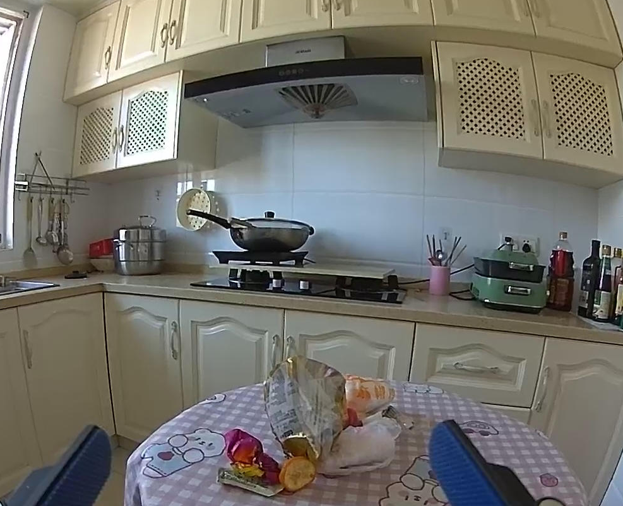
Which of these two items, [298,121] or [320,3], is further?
[298,121]

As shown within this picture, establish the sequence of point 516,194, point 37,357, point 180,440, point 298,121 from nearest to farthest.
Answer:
1. point 180,440
2. point 37,357
3. point 516,194
4. point 298,121

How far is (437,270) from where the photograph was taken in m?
1.46

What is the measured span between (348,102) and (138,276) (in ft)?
3.96

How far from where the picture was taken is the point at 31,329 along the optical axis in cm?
108.8

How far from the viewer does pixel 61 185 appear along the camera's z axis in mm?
1774

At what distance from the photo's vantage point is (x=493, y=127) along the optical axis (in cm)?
124.1

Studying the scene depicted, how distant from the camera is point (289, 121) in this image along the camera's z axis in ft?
5.83

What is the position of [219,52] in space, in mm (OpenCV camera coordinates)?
(-355, -867, 1464)

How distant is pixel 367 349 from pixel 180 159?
117.9 cm

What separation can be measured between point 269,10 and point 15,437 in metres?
1.89

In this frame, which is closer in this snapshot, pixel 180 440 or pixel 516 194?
pixel 180 440

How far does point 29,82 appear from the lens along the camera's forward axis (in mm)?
1504

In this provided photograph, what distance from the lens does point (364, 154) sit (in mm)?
1701

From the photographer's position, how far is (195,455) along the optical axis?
410mm

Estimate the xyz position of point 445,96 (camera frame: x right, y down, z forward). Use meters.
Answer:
(0.495, -0.585, 1.288)

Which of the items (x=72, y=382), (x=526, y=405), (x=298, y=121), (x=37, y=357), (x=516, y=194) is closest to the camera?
(x=526, y=405)

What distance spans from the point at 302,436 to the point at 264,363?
2.948ft

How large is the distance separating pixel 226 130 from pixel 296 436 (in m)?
1.79

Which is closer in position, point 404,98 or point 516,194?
point 404,98

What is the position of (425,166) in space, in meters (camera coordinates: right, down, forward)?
(0.496, -0.383, 1.620)

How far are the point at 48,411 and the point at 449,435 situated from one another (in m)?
1.54

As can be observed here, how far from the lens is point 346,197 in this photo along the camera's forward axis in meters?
1.72
